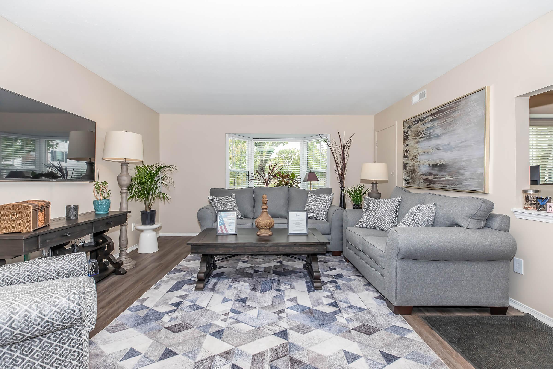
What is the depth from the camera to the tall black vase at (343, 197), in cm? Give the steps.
Edges: (342, 185), (343, 208)
Actual size across the view ≈ 43.0 cm
Size in pixels = √((343 − 342)² + (208 − 185)²) = 23 px
Focal length ≈ 270 px
Distance = focal length × actual size / size in pixels = 270 × 43.0 / 23 = 504.8 cm
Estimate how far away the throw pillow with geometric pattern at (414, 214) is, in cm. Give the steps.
Edges: (397, 224), (432, 224)
Actual size across the view ≈ 35.2 cm
Size in pixels = 432 − 397 = 35 px
Distance = focal length × actual size / size in pixels = 270 × 35.2 / 35 = 271.5 cm
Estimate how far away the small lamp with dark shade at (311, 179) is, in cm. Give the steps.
Edges: (303, 181), (314, 172)
Actual size across the view ≈ 28.9 cm
Size in pixels = √((314 − 303)² + (181 − 172)²) = 14 px
Distance = focal length × actual size / size in pixels = 270 × 28.9 / 14 = 557.4 cm
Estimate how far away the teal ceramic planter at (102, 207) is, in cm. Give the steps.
Edges: (93, 203), (110, 203)
Actual size across the view ≈ 19.8 cm
Size in pixels = 110 − 93 = 17 px
Distance = focal length × actual size / size in pixels = 270 × 19.8 / 17 = 314.5 cm
